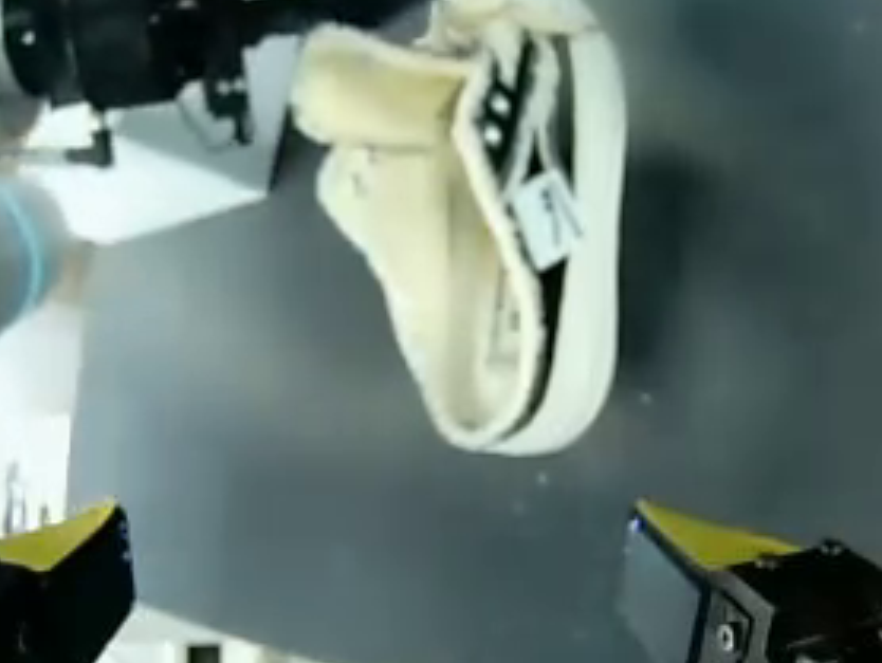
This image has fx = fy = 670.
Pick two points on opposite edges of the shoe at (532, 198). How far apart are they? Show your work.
True span ≈ 12.7 cm
Edges: (371, 270), (624, 158)
Span in pixels = √((624 - 371)² + (270 - 158)²) = 277 px
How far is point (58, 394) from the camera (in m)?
1.508
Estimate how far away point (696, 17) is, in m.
0.288
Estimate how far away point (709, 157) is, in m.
0.271
